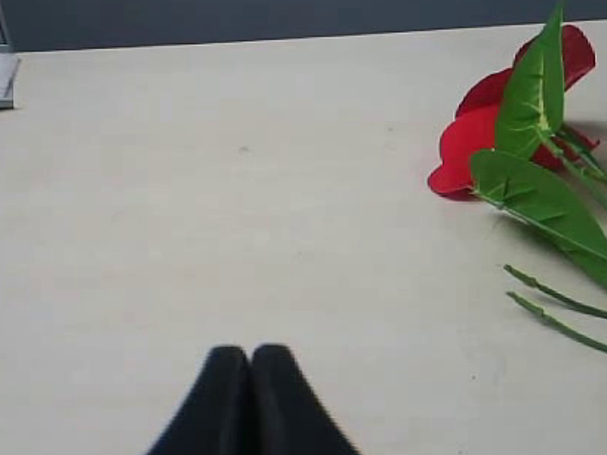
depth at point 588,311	368mm
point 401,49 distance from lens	639mm
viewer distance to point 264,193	456mm
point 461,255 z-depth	406mm
